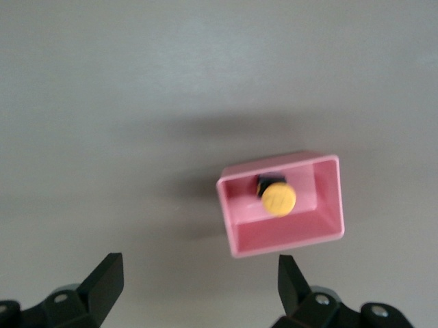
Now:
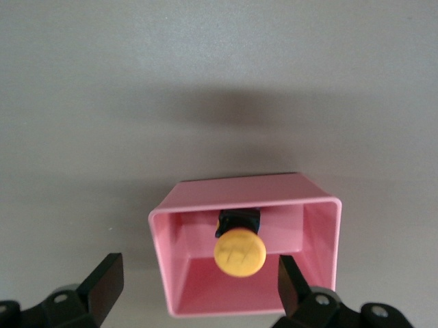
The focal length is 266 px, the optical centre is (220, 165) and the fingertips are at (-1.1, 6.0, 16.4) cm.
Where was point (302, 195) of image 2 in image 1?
[311, 157]
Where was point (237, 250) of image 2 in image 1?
[277, 196]
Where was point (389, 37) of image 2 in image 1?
[353, 53]
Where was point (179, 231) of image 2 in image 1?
[230, 201]
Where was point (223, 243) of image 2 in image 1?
[267, 193]
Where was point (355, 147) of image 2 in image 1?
[343, 127]
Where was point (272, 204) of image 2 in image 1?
[292, 166]
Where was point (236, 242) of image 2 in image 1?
[276, 191]
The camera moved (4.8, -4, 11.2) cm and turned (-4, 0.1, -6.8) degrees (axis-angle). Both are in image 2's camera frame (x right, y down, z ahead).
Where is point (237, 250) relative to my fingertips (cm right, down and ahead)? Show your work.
In image 1: (277, 196)
Lens distortion: small
Without the rotation = (277, 196) rotated by (4, -0.1, 6.8) degrees = (273, 184)
Shift in y = 184 - 250 = -66 px
Pixels from centre = 184 - 165 = 19 px
Depth = (focal length * move down - pixels from centre * move ahead) / shift = (266 * (-4) - 19 * 11.2) / (-66) = (-1064 - 212.8) / (-66) = -1276.8 / (-66) = 19.3 cm
Right of the camera = (x - centre x) * depth / focal length = (237 - 220) * 19.3 / 266 = 1.2 cm
Down from the camera = (y - centre y) * depth / focal length = (250 - 165) * 19.3 / 266 = 6.2 cm
From the fingertips = (right, down, depth) - fingertips = (1.2, 6.2, 19.3) - (-1.1, 6.0, 16.4) = (2.3, 0.2, 2.9) cm
Is that point where the fingertips would close? no
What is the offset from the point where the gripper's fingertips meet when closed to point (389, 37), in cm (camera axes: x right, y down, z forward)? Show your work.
In image 1: (353, 53)
Lens distortion: small
Without the rotation = (353, 53) rotated by (4, -0.1, 6.8) degrees = (370, 48)
Shift in x = 370 - 389 = -19 px
Pixels from centre = 370 - 220 = 150 px
Depth = (focal length * move right - pixels from centre * move ahead) / shift = (266 * 4.8 - 150 * 11.2) / (-19) = (1276.8 - 1680) / (-19) = -403.2 / (-19) = 21.2 cm
Right of the camera ≈ 13.7 cm
Down from the camera ≈ -10.3 cm
From the fingertips = (right, down, depth) - fingertips = (13.7, -10.3, 21.2) - (-1.1, 6.0, 16.4) = (14.8, -16.3, 4.8) cm
Is that point where the fingertips would close? no
